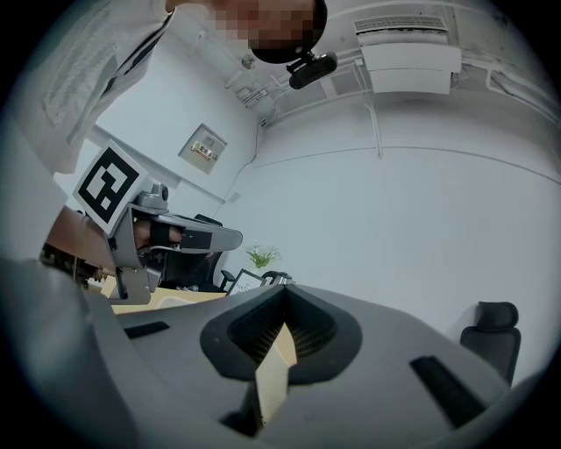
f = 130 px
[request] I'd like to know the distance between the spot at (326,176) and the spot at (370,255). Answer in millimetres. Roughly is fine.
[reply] 735 millimeters
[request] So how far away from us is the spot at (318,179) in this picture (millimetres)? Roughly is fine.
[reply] 1138 millimeters
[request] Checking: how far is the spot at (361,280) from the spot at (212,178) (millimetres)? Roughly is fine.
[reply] 1927 millimeters
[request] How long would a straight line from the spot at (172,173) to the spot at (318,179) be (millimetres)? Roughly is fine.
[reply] 1634 millimeters
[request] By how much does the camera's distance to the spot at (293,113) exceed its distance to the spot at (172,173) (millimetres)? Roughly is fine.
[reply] 437 millimeters
